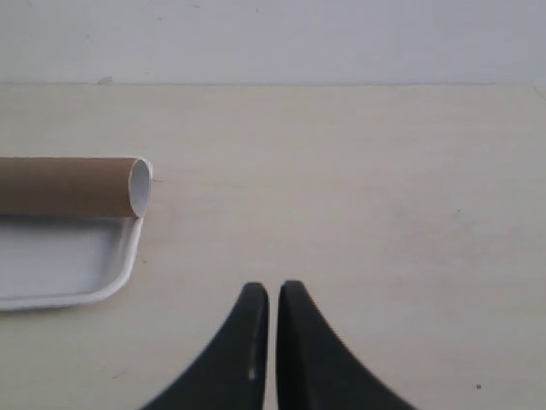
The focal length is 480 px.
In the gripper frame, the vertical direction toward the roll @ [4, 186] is down.
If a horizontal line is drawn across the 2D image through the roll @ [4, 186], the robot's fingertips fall below it.
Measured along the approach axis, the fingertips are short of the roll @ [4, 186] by 24.6 centimetres.
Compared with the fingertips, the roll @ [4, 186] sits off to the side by 20.4 centimetres left.
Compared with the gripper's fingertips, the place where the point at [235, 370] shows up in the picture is lower.
